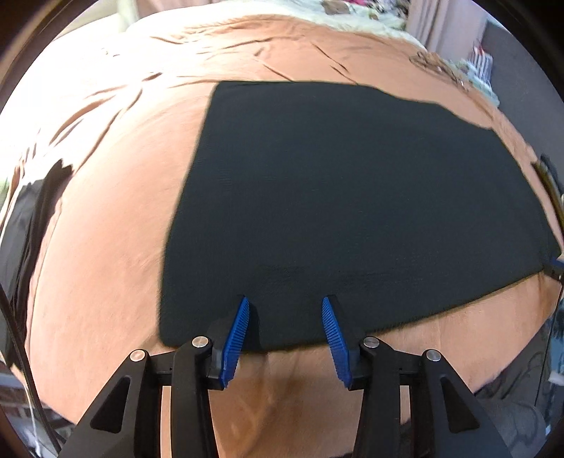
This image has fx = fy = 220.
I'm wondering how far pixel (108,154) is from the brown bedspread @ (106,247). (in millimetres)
150 millimetres
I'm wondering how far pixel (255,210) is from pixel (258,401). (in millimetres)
123 millimetres
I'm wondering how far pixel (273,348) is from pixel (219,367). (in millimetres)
53 millimetres
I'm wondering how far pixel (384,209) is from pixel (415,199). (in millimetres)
38 millimetres
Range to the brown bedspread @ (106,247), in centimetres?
13.7 centimetres
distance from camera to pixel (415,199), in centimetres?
15.8 centimetres
